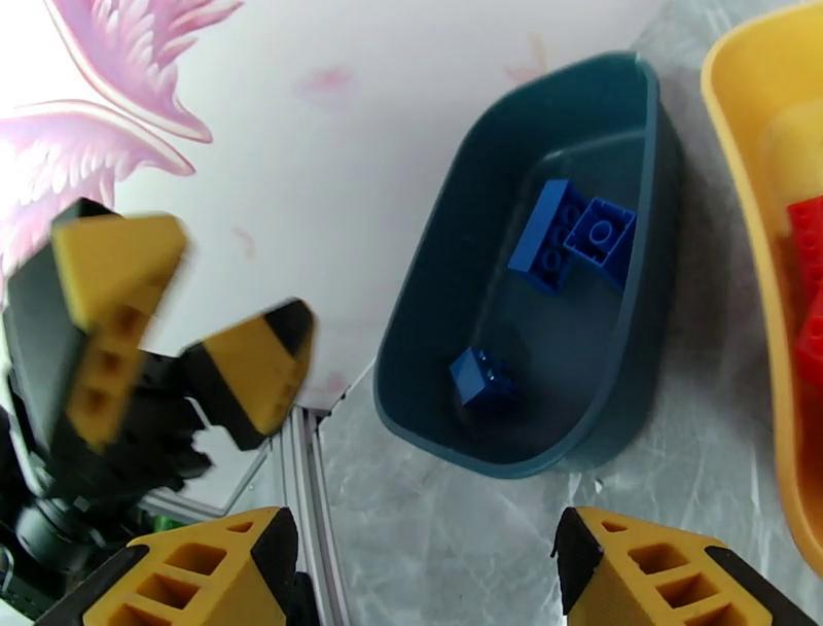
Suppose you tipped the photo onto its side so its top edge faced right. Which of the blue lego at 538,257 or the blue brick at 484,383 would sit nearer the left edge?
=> The blue brick.
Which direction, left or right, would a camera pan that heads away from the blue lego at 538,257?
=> Left.
